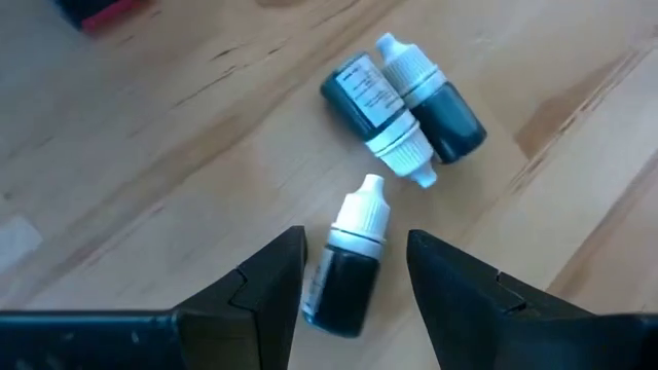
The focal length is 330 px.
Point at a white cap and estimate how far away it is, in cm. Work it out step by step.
Position in the image: (362, 220)
Opposite edges: (346, 198), (389, 212)
Size in pixels = sqrt((389 - 346)^2 + (212 - 198)^2) = 45 px
Real size ≈ 1.4 cm
Distance from the camera = focal length * real size / size in pixels = 330 * 1.4 / 45 = 10.3 cm
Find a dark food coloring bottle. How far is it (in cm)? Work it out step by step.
Position in the image: (334, 307)
Opposite edges: (327, 331), (378, 176)
Size in pixels = sqrt((378 - 327)^2 + (331 - 176)^2) = 163 px
Real size ≈ 4.8 cm
Distance from the camera = focal length * real size / size in pixels = 330 * 4.8 / 163 = 9.7 cm
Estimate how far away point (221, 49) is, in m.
0.099
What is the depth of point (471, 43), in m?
0.123
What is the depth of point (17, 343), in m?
0.034
